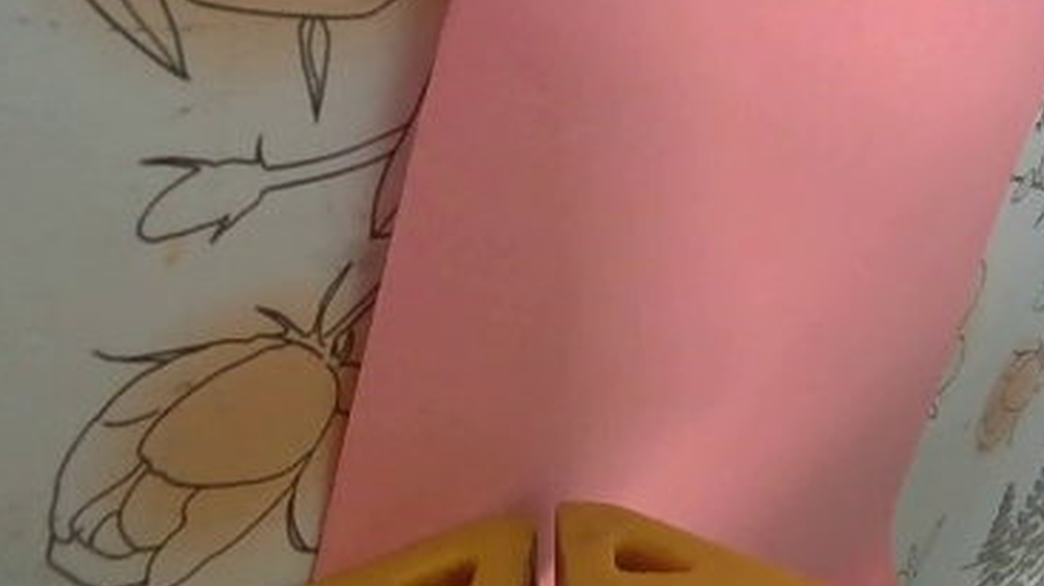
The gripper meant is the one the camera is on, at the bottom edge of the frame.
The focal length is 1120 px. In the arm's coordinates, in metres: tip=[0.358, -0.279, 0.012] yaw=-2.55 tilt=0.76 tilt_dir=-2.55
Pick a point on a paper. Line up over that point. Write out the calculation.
Paper: at (746, 146)
Going straight down, the gripper lands at: (527, 550)
Offset right in the picture ≈ 0.019 m
Offset up in the picture ≈ 0.034 m
Picture right, in the arm's axes = (cos(yaw), sin(yaw)) = (cos(-2.55), sin(-2.55)) = (-0.830, -0.558)
Picture up, in the arm's axes = (-sin(yaw), cos(yaw)) = (0.558, -0.830)
Move = offset right × picture right + offset up × picture up = 0.019 × (-0.830, -0.558) + 0.034 × (0.558, -0.830) = (0.003, -0.039) m
Target = tip + move = (0.358, -0.279) + (0.003, -0.039) = (0.361, -0.318) m
Length of the move = √(0.003² + (-0.039)²) = 0.039 m
Lined up before the move (within 0.02 m)? 0.039 ≥ 0.02, so no
